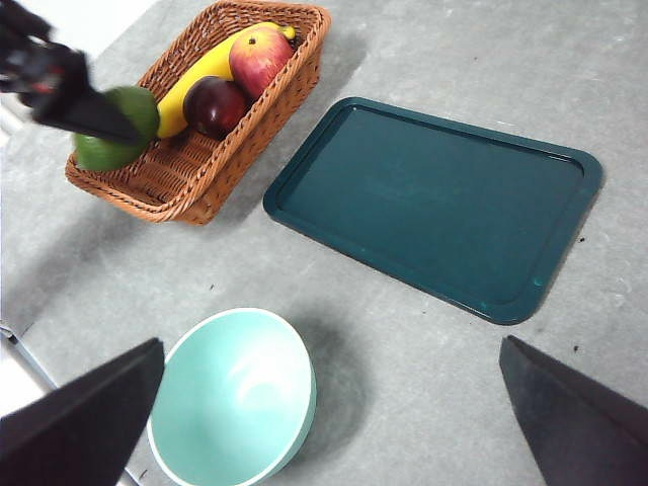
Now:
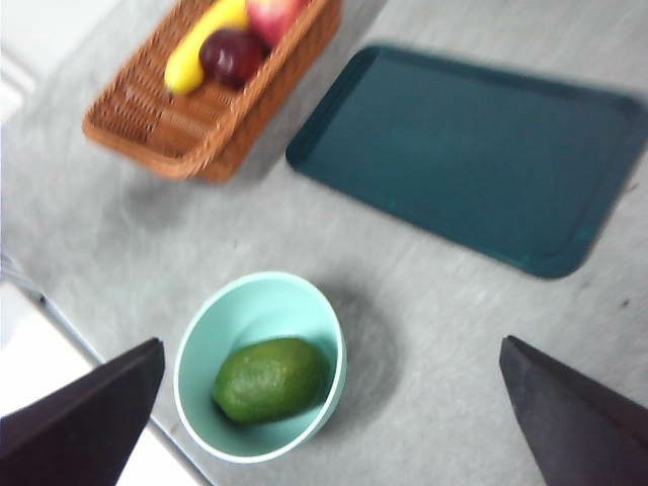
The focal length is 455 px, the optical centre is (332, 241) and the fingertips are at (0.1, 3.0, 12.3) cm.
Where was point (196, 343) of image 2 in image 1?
[170, 381]
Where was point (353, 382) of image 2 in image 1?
[321, 425]
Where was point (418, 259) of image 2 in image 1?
[386, 304]
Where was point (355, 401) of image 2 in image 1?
[323, 445]
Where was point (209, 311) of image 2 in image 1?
[184, 345]
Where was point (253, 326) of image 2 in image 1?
[227, 363]
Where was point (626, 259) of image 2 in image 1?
[575, 307]
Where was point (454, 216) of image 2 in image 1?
[419, 263]
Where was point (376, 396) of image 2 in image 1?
[343, 439]
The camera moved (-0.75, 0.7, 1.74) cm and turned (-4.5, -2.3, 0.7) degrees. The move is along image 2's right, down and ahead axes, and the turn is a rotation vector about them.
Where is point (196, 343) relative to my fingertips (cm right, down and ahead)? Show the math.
Match in image 1: (170, 381)
Lens distortion: small
Without the rotation = (170, 381) rotated by (4.5, 2.3, -0.7) degrees = (195, 343)
Parallax in x = 195 − 196 = -1 px, too small to triangulate
Depth ≈ 32.0 cm
Right of the camera ≈ -9.4 cm
Down from the camera ≈ 7.1 cm
From the fingertips = (right, down, depth) − fingertips = (-9.4, 7.1, 32.0) − (0.1, 3.0, 12.3) = (-9.5, 4.1, 19.7) cm
Would closing now pinch that exact spot? no
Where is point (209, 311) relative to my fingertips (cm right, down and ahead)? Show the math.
Match in image 1: (184, 345)
Lens distortion: small
Without the rotation = (184, 345) rotated by (4.5, 2.3, -0.7) degrees = (207, 309)
Parallax in x = 207 − 209 = -2 px, too small to triangulate
Depth ≈ 32.4 cm
Right of the camera = (x − centre x) × depth / focal length = (209 − 332) × 32.4 / 455 = -8.8 cm
Down from the camera = (y − centre y) × depth / focal length = (311 − 241) × 32.4 / 455 = 5.0 cm
From the fingertips = (right, down, depth) − fingertips = (-8.8, 5.0, 32.4) − (0.1, 3.0, 12.3) = (-8.9, 2.0, 20.1) cm
Would closing now pinch that exact spot? no
